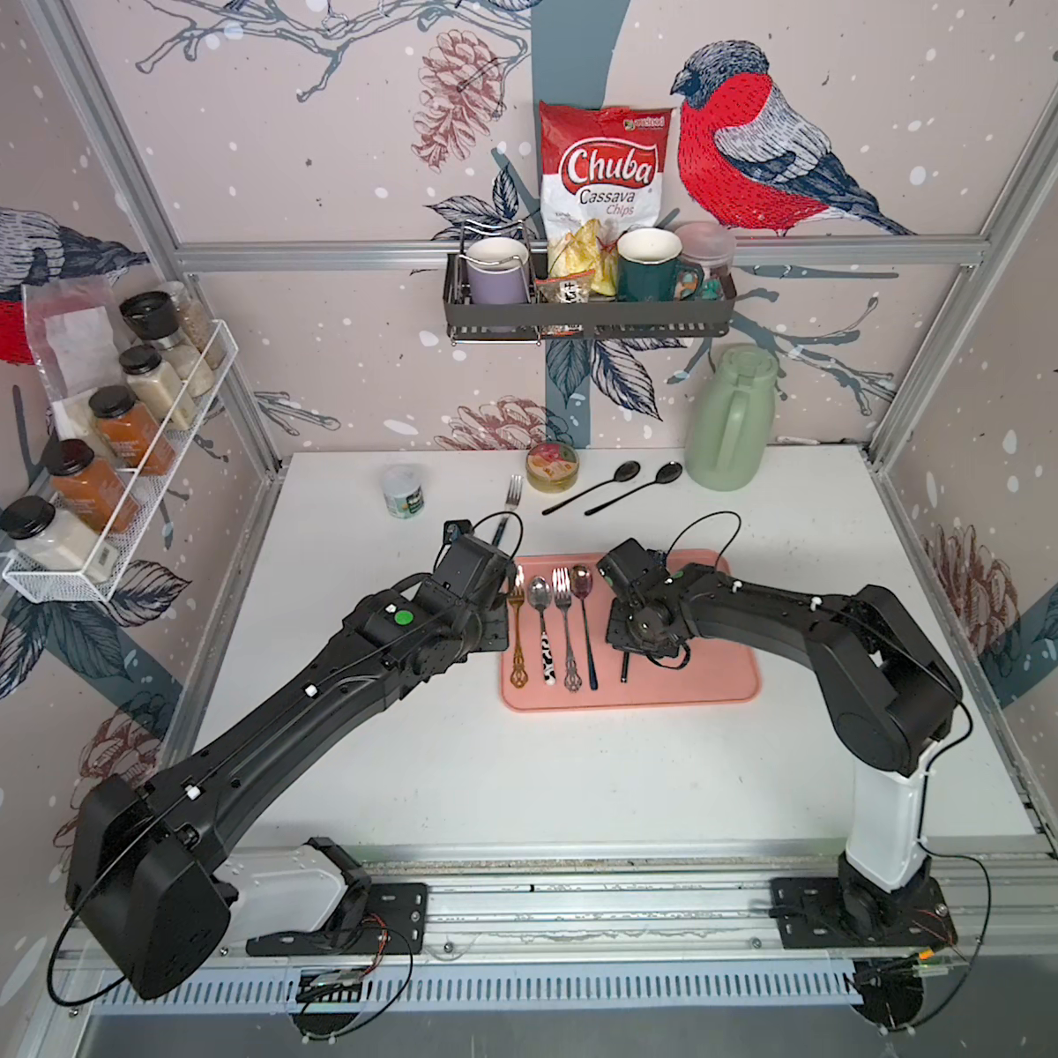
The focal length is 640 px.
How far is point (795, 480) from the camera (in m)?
1.205
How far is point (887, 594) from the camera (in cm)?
55.0
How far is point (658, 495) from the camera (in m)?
1.177
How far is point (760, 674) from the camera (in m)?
0.946
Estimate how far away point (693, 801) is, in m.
0.838
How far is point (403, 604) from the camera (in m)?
0.563
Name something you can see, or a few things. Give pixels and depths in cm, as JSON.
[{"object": "black spoon near tin", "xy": [629, 469], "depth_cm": 120.3}, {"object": "yellow round tin", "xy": [552, 467], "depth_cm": 117.0}, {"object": "green plastic jug", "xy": [726, 440], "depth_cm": 103.1}]
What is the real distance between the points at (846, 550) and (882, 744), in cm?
64.5
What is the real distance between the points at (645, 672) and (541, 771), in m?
0.201
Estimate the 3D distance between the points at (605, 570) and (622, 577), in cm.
2.6
